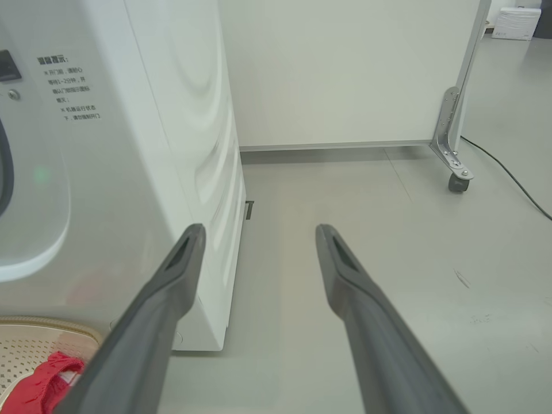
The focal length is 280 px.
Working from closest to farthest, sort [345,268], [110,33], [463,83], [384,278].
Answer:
[345,268] → [110,33] → [384,278] → [463,83]

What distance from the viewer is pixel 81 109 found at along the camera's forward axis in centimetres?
20.4

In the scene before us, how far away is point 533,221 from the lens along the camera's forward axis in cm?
73.9

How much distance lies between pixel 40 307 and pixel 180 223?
0.279 metres

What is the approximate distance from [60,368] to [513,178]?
118.8 cm

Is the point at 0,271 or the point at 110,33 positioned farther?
the point at 0,271

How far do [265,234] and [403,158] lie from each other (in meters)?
0.574

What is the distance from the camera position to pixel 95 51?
0.601 feet

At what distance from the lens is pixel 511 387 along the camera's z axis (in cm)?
43.3

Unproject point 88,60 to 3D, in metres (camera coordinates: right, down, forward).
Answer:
(-0.128, -0.100, 0.186)

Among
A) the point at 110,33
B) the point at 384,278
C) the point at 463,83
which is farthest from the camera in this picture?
the point at 463,83

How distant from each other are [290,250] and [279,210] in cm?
15.8

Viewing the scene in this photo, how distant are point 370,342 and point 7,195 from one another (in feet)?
1.207

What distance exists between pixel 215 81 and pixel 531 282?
2.429ft

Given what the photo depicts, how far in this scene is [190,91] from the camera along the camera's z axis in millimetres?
362

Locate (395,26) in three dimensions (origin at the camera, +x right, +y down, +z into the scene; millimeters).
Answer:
(281, -428, 719)

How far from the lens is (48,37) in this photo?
175 mm

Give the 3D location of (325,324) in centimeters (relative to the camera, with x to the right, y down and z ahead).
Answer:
(9.1, 21.8, 52.2)

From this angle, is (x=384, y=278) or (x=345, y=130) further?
(x=345, y=130)

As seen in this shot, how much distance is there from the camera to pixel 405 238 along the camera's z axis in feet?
2.297

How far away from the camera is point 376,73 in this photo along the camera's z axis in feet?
2.579

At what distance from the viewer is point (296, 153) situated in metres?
1.053

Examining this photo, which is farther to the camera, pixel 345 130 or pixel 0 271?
pixel 345 130
